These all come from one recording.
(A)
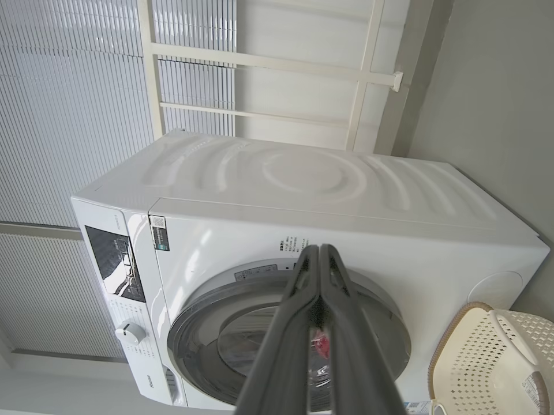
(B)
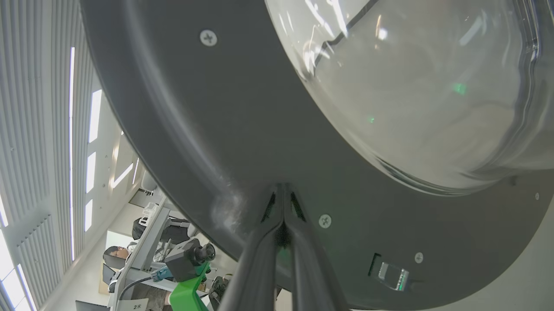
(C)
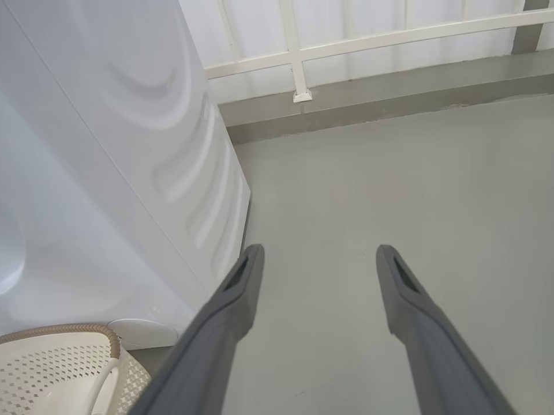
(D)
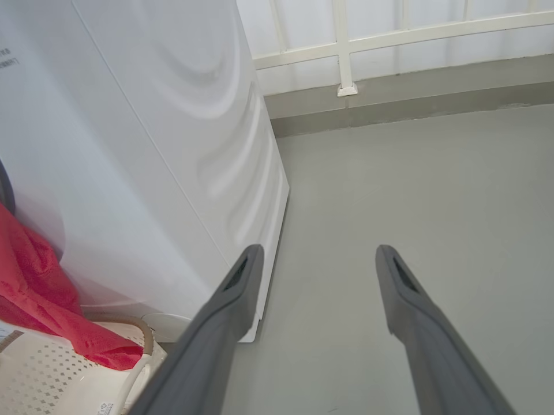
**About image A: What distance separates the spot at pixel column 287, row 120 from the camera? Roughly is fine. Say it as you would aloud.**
one thousand two hundred nineteen millimetres

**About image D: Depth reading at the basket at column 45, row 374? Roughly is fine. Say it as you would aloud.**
four hundred ninety-six millimetres

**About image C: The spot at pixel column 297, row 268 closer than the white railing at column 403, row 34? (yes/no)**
yes

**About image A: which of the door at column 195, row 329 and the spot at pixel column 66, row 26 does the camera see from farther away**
the spot at pixel column 66, row 26

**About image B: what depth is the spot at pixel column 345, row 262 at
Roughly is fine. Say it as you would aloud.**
one hundred twenty-six millimetres

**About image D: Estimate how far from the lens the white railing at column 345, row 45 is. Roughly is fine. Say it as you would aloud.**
eight hundred fifty-eight millimetres

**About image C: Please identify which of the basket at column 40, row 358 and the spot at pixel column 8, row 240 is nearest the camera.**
the spot at pixel column 8, row 240

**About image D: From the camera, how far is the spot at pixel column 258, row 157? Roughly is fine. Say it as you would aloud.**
five hundred forty-eight millimetres

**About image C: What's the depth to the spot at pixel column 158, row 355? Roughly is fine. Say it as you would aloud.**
five hundred four millimetres

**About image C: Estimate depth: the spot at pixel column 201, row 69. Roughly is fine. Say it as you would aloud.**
five hundred ninety-one millimetres

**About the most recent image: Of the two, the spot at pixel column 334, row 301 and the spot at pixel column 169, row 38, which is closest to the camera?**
the spot at pixel column 169, row 38

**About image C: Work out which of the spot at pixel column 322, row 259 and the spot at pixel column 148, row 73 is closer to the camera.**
the spot at pixel column 148, row 73

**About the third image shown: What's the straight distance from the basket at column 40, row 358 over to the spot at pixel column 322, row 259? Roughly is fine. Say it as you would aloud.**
five hundred six millimetres

